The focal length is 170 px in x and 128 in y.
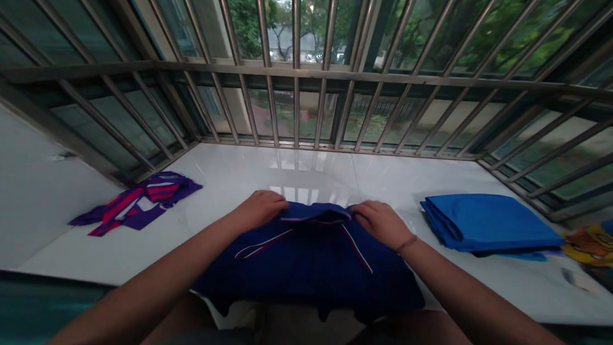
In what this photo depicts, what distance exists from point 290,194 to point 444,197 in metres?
0.956

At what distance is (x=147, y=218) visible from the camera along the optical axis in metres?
0.532

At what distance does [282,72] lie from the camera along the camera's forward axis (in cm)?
56.1

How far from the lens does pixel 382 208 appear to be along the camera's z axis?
41.6cm

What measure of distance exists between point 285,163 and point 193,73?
0.648 meters

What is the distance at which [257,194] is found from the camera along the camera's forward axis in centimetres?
46.8

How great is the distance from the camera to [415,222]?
0.573 m

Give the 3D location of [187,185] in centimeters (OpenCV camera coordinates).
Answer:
(-42.1, 6.1, 63.0)

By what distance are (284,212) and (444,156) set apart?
2.886ft

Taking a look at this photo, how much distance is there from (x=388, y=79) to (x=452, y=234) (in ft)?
2.146

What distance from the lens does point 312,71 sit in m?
0.547

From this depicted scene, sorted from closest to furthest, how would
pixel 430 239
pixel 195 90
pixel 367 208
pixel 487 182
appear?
1. pixel 367 208
2. pixel 430 239
3. pixel 195 90
4. pixel 487 182

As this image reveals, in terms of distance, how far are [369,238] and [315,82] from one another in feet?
2.402

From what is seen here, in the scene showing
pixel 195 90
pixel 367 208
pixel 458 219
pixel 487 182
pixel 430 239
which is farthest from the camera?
pixel 487 182

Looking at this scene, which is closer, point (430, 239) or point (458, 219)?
point (458, 219)

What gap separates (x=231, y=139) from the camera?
2.922ft

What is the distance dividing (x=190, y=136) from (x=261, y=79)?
512 millimetres

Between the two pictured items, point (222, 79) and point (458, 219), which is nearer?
point (458, 219)

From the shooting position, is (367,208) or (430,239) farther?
(430,239)

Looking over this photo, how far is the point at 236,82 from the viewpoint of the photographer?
0.691 m

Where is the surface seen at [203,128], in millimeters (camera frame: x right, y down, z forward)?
(-540, -306, 896)

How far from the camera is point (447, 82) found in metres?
0.534

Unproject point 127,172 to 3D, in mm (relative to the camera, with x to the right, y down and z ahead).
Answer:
(-639, -3, 637)
